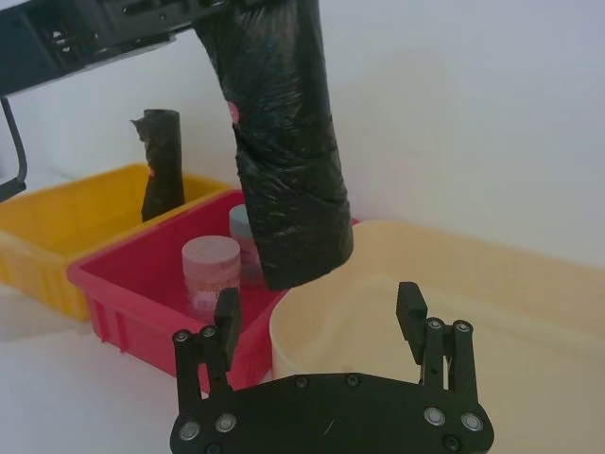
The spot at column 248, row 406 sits 10.9 cm from the camera.
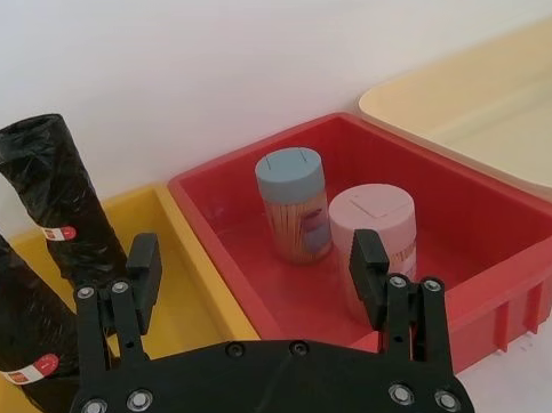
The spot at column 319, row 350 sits 11.7 cm from the camera.
